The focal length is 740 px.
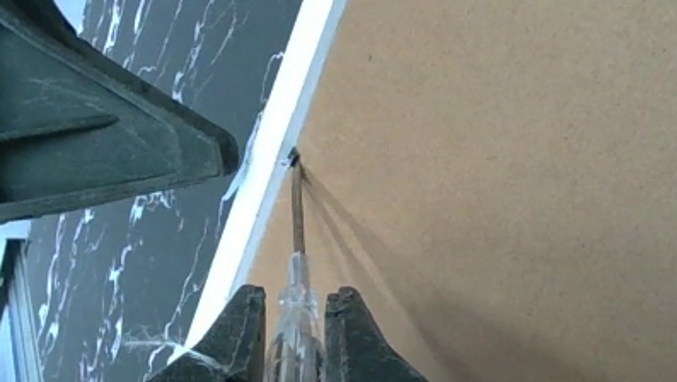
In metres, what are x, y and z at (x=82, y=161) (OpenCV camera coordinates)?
(-0.078, -0.009, 0.226)

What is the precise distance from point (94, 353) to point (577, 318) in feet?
1.234

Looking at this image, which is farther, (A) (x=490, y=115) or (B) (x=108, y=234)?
(B) (x=108, y=234)

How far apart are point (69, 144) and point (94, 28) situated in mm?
355

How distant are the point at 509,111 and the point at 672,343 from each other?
57 mm

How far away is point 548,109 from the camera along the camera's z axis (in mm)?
142

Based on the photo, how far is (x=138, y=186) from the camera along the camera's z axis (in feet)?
0.737

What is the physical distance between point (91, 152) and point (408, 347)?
0.388ft

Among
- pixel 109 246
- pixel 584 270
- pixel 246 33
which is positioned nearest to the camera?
pixel 584 270

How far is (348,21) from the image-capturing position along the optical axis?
0.206 metres

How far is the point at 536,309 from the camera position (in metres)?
0.137

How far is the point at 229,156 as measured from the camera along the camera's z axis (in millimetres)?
231

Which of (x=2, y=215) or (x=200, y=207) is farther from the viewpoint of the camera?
(x=200, y=207)

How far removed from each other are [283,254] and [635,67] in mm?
122

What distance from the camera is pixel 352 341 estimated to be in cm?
10.8

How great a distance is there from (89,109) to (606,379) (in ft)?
0.550

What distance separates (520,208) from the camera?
14.4cm

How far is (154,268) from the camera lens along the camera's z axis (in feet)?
1.220

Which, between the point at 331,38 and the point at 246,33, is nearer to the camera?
the point at 331,38

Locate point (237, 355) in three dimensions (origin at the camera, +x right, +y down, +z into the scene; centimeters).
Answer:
(-1.4, 2.3, 10.2)

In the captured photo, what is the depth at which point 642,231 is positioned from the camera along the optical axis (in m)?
0.121

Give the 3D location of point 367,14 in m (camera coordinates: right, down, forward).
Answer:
(0.008, -0.047, 0.199)

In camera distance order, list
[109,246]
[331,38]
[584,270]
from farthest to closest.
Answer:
[109,246]
[331,38]
[584,270]
